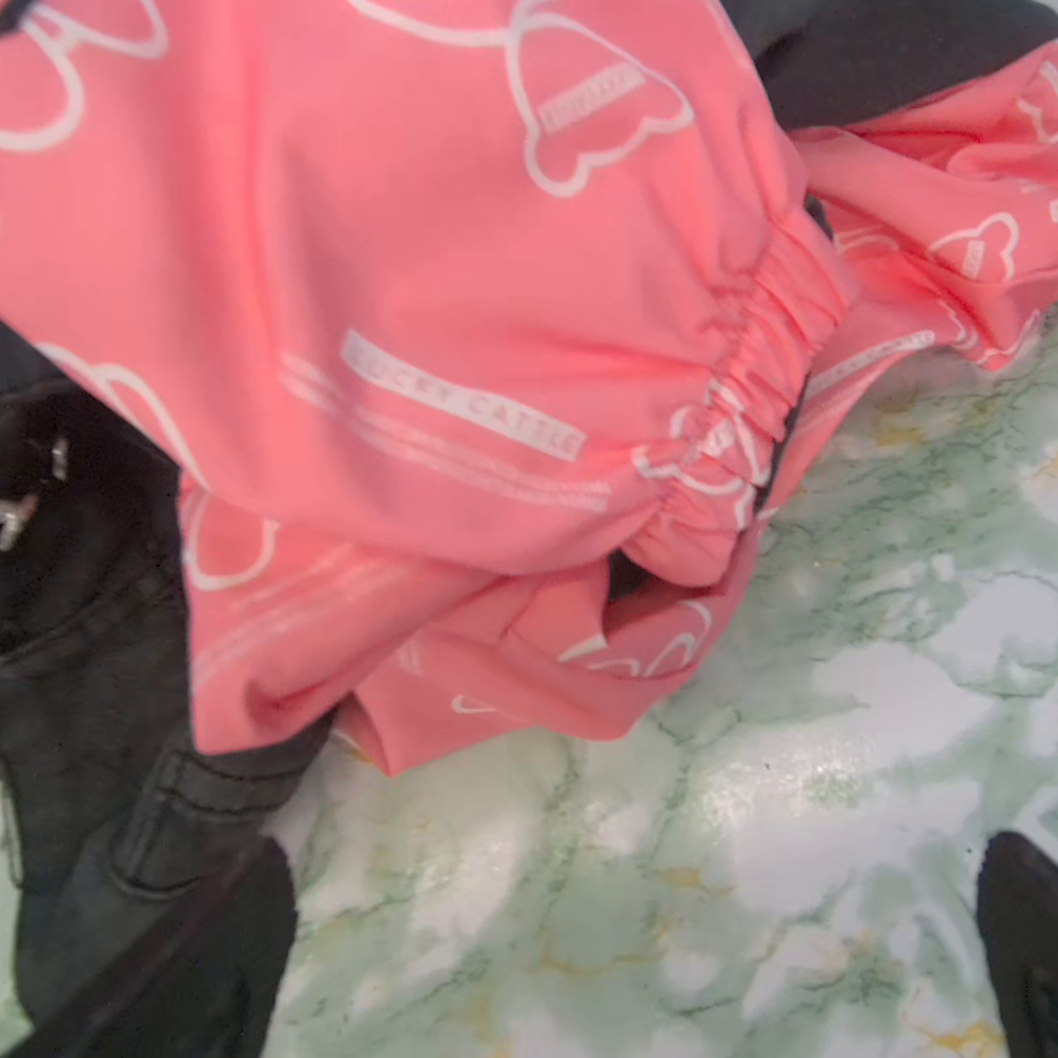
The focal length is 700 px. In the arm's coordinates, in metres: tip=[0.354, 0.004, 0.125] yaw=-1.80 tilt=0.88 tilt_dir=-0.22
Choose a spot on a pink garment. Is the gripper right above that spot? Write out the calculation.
Pink garment: at (367, 175)
Where the gripper would land: (623, 834)
Gap right in the picture ≈ -0.039 m
Gap up in the picture ≈ 0.092 m
Picture right, in the arm's axes = (cos(yaw), sin(yaw)) = (cos(-1.80), sin(-1.80)) = (-0.227, -0.974)
Picture up, in the arm's axes = (-sin(yaw), cos(yaw)) = (0.974, -0.227)
Move = gap right × picture right + gap up × picture up = -0.039 × (-0.227, -0.974) + 0.092 × (0.974, -0.227) = (0.098, 0.017) m
New position = tip + move = (0.354, 0.004) + (0.098, 0.017) = (0.452, 0.021) m
Length of the move = √(0.098² + 0.017²) = 0.099 m
Lined up (within 0.02 m)? 0.099 ≥ 0.02, so no
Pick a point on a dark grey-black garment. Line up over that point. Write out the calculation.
Dark grey-black garment: at (865, 7)
Where the gripper would land: (623, 834)
Gap right in the picture ≈ 0.068 m
Gap up in the picture ≈ 0.198 m
Picture right, in the arm's axes = (cos(yaw), sin(yaw)) = (cos(-1.80), sin(-1.80)) = (-0.227, -0.974)
Picture up, in the arm's axes = (-sin(yaw), cos(yaw)) = (0.974, -0.227)
Move = gap right × picture right + gap up × picture up = 0.068 × (-0.227, -0.974) + 0.198 × (0.974, -0.227) = (0.177, -0.111) m
New position = tip + move = (0.354, 0.004) + (0.177, -0.111) = (0.531, -0.107) m
Length of the move = √(0.177² + (-0.111)²) = 0.209 m
Already lined up (within 0.02 m)? 0.209 ≥ 0.02, so no
